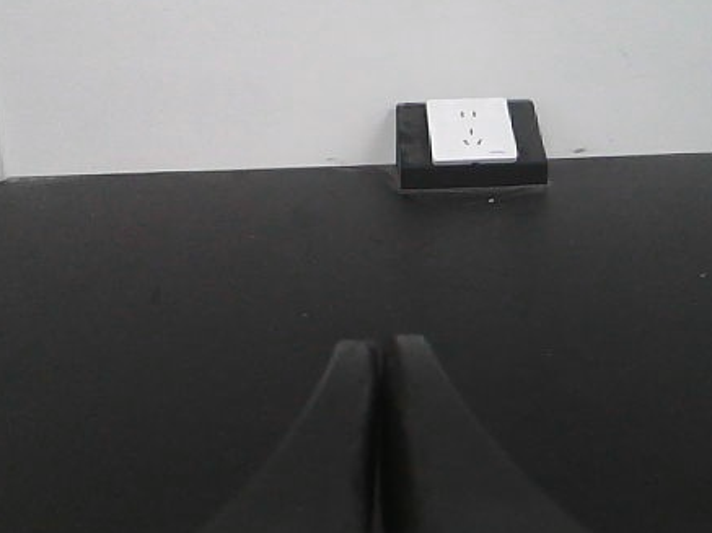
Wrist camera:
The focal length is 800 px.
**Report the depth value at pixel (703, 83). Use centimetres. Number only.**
84.2

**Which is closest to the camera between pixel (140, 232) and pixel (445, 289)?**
pixel (445, 289)

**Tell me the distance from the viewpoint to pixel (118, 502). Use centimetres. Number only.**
40.2

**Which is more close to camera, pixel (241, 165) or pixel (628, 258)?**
pixel (628, 258)

